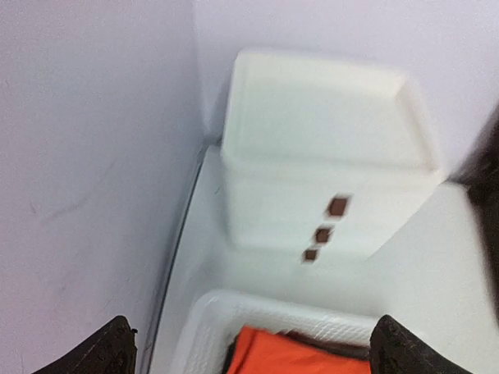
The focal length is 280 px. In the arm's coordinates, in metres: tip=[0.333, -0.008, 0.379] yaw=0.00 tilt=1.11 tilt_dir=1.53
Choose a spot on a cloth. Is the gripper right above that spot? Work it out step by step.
Cloth: pixel (271, 364)
Spot straight below the gripper: (236, 368)
Offset right in the picture ≈ 0.048 m
Offset up in the picture ≈ 0.007 m
Picture right, in the arm's axes = (cos(yaw), sin(yaw)) = (cos(0.00), sin(0.00)) = (1.000, 0.000)
Picture up, in the arm's axes = (-sin(yaw), cos(yaw)) = (0.000, 1.000)
Move = offset right · picture right + offset up · picture up = 0.048 · (1.000, 0.000) + 0.007 · (0.000, 1.000) = (0.048, 0.007) m
New position = tip + move = (0.333, -0.008) + (0.048, 0.007) = (0.381, -0.001) m
Length of the move = √(0.048² + 0.007²) = 0.049 m
Lined up (within 0.02 m)? 0.049 ≥ 0.02, so no
